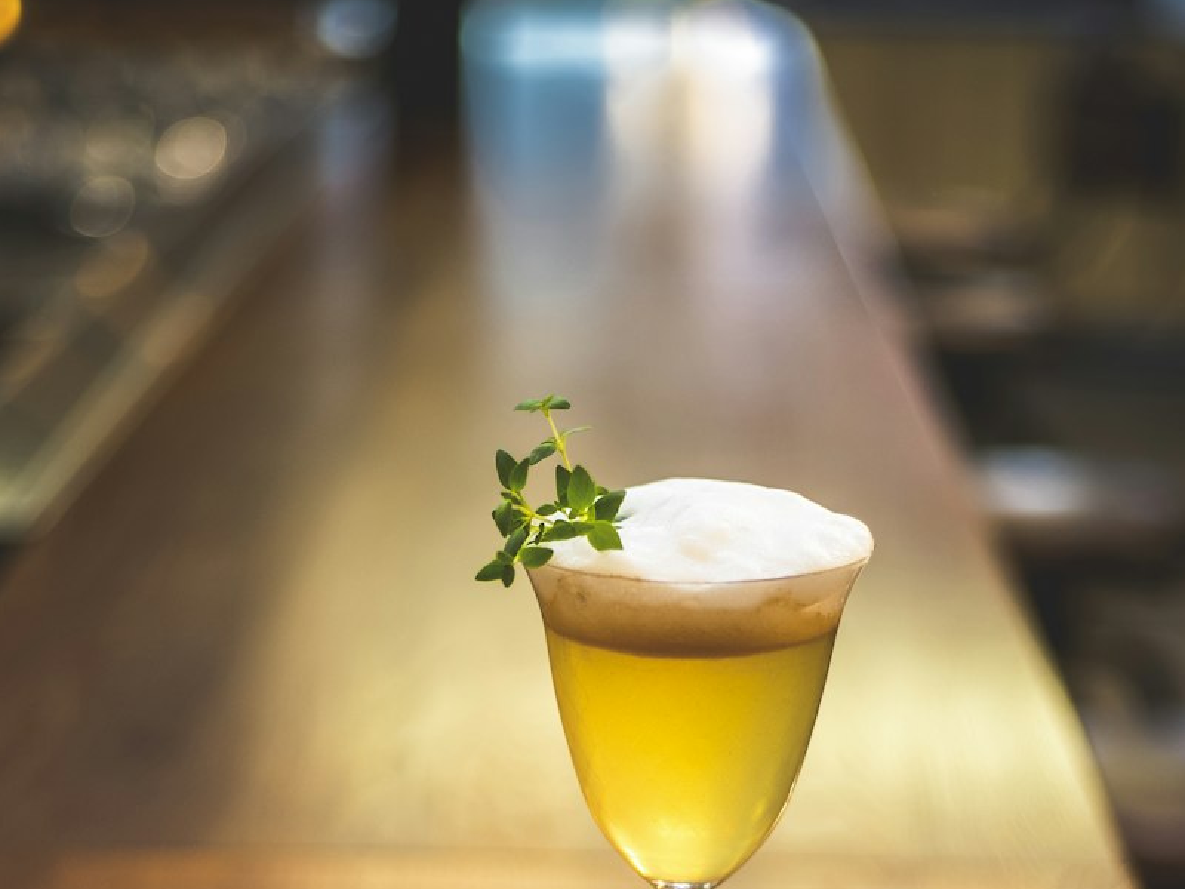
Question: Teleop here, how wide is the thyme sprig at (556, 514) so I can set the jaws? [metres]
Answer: approx. 0.031 metres

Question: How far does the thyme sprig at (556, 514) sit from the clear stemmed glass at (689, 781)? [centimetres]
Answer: approx. 8.3 centimetres

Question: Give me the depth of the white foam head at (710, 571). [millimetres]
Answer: approx. 961 millimetres

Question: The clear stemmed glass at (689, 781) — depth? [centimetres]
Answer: approx. 100.1 centimetres

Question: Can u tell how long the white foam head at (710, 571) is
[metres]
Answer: approx. 0.089 metres

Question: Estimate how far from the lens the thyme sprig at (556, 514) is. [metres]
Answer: approx. 0.982 metres

